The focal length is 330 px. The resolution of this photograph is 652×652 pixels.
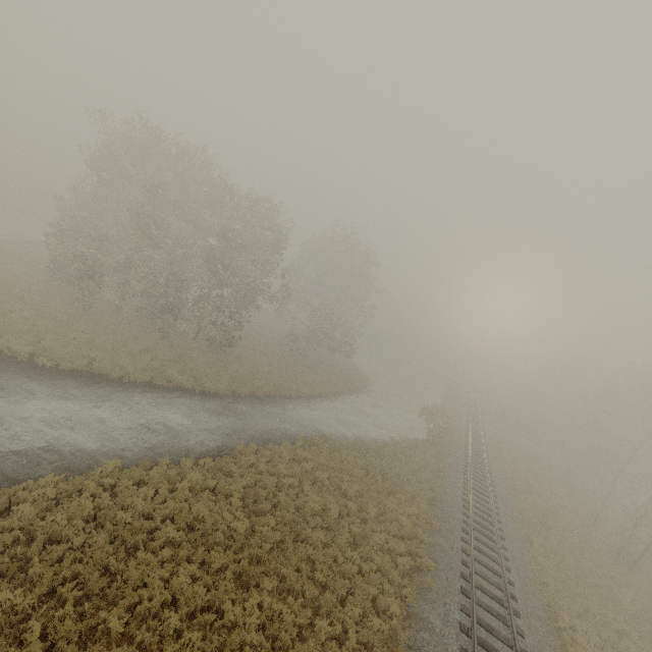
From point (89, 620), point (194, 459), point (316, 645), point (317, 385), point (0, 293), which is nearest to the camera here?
point (89, 620)

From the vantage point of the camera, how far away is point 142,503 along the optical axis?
11445 mm

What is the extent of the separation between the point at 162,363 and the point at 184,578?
1660 cm

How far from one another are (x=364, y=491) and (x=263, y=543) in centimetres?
763

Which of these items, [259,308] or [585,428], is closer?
[259,308]

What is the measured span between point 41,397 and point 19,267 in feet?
72.8

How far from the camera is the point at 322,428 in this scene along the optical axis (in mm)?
25281

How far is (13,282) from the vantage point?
25.7m

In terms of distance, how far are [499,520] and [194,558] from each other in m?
19.4

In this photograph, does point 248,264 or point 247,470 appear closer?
point 247,470

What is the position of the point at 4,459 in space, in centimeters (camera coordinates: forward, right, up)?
(1159, -1142, -476)

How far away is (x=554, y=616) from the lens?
567 inches

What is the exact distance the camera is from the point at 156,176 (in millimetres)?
26328

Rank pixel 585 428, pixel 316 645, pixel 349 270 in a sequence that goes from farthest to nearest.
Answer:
pixel 585 428, pixel 349 270, pixel 316 645

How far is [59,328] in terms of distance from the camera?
71.6ft

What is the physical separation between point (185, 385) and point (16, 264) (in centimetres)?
2331

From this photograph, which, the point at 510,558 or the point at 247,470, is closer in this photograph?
the point at 247,470

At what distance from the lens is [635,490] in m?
24.7
